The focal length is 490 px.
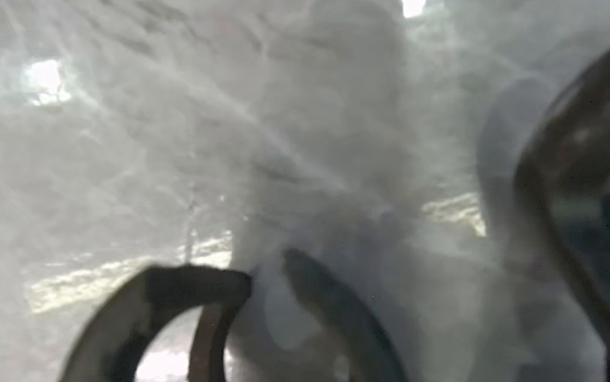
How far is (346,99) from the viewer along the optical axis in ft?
0.277

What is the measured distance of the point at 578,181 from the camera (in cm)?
6.1

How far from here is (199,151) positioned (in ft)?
0.293

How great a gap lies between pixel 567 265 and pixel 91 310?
0.086m

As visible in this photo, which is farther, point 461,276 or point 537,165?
point 461,276

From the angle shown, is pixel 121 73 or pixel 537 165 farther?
pixel 121 73

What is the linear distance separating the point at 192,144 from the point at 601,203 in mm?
64

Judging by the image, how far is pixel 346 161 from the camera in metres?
0.087

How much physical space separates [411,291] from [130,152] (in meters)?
0.056

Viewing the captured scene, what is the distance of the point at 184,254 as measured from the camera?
0.094 m

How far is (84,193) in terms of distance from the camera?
9.3cm

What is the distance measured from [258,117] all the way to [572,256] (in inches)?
2.08

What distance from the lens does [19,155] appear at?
0.304ft

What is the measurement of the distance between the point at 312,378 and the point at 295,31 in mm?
61

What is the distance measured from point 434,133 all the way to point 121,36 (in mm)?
54

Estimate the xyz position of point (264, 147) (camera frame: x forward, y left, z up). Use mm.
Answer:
(88, 7, 7)

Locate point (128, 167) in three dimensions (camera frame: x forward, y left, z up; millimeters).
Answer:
(91, 32, 3)

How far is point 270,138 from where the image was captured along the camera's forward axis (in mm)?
87

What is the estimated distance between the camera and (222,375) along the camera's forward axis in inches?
3.54

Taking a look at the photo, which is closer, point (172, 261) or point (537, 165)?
point (537, 165)

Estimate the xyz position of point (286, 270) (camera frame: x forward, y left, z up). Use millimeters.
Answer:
(90, 3, -14)
